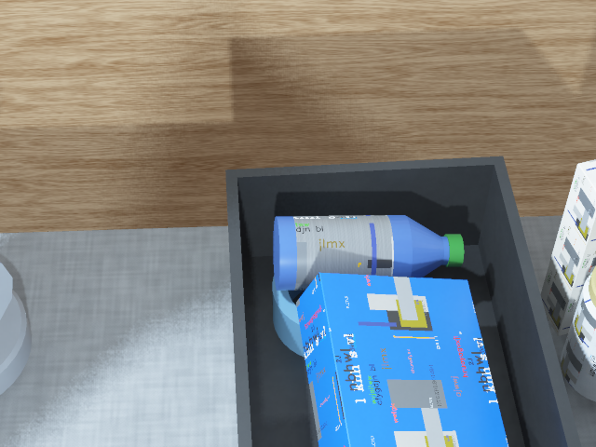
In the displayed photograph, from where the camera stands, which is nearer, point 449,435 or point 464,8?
point 449,435

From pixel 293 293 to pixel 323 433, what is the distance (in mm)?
203

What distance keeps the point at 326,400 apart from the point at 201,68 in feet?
2.06

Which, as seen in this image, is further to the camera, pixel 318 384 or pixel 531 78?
pixel 531 78

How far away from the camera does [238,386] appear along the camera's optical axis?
0.89 meters

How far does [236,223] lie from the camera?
3.275ft

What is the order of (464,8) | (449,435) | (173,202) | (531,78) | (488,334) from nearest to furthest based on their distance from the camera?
(449,435) → (488,334) → (464,8) → (531,78) → (173,202)

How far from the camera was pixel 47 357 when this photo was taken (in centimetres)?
104.8

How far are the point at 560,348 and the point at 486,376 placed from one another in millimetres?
144

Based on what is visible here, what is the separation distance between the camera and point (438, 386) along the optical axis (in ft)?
3.03

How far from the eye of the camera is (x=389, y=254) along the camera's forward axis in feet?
3.25

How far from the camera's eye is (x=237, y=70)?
4.674 ft

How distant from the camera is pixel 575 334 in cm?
99.0

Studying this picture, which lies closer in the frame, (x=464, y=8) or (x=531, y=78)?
(x=464, y=8)

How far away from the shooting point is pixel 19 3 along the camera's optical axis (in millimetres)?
1329

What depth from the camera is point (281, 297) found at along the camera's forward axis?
103.2 cm

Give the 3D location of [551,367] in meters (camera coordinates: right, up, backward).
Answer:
(0.203, -0.115, -0.902)

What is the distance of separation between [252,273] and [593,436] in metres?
0.35

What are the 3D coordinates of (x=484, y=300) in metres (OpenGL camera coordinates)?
(0.181, -0.074, -1.091)

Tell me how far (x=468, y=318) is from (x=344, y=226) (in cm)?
13.5

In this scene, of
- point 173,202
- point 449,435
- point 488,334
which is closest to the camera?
point 449,435

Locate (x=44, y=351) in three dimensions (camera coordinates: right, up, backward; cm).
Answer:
(-23.7, -12.0, -105.2)

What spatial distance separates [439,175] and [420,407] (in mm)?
245
